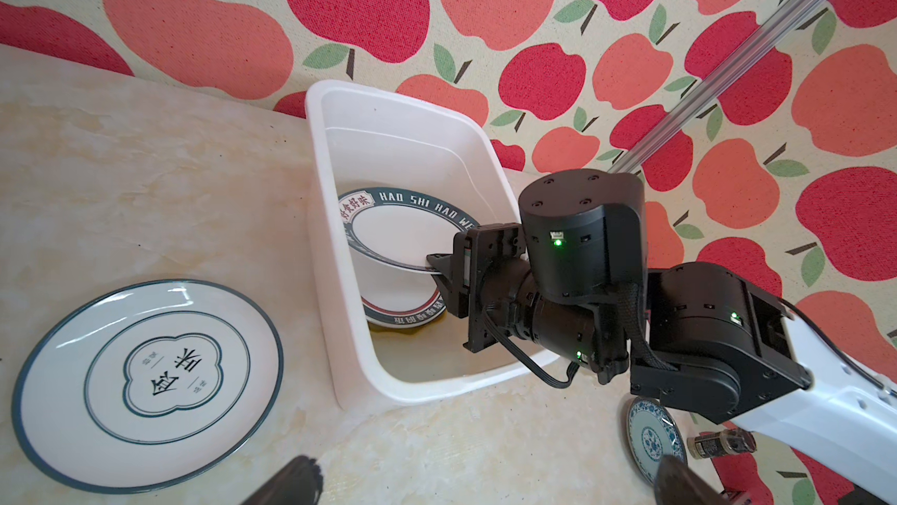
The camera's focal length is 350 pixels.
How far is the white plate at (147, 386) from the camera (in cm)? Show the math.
Actual size: about 17.6 cm
Edges: (104, 296), (191, 476)
Size in pixels = sqrt((191 - 104)^2 + (476 - 296)^2) = 200 px
Depth = focal length * actual size / size in pixels = 350 * 17.6 / 200 = 30.8 cm
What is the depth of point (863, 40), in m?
0.589
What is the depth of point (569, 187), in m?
0.201
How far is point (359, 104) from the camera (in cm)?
39.5
